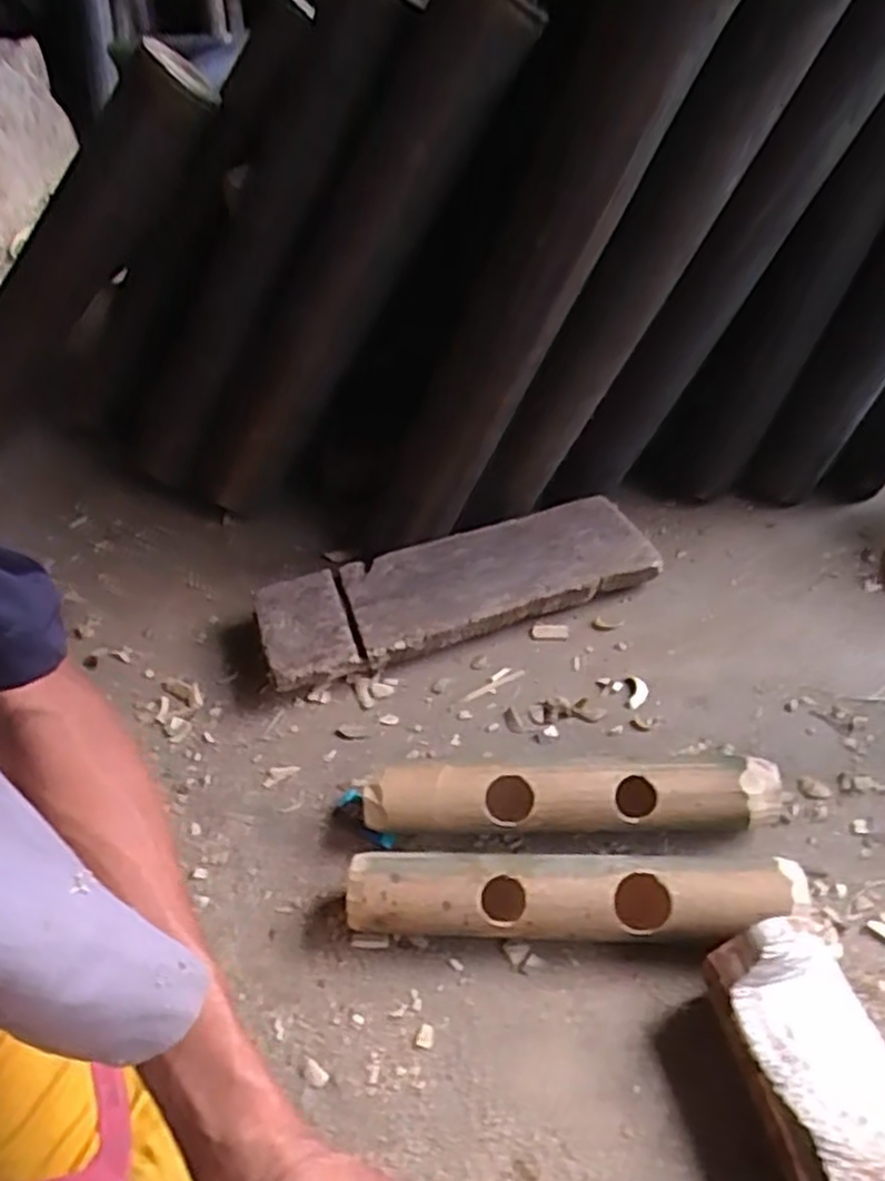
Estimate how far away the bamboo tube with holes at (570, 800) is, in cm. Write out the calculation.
Edge pixels: (360, 800), (780, 793)
Physical span ≈ 28.3 cm
Apparent span = √((780 − 360)² + (800 − 793)²) = 420 px
Focal length ≈ 780 px
Distance from the camera = focal length × physical span / apparent span = 780 × 28.3 / 420 = 52.6 cm
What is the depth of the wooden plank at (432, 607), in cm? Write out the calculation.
Edge pixels: (262, 646), (649, 540)
Physical span ≈ 36.1 cm
Apparent span = √((649 − 262)² + (646 − 540)²) = 401 px
Distance from the camera = focal length × physical span / apparent span = 780 × 36.1 / 401 = 70.2 cm
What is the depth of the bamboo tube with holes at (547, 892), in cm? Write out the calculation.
Edge pixels: (345, 895), (808, 903)
Physical span ≈ 29.1 cm
Apparent span = √((808 − 345)² + (903 − 895)²) = 463 px
Distance from the camera = focal length × physical span / apparent span = 780 × 29.1 / 463 = 49.0 cm
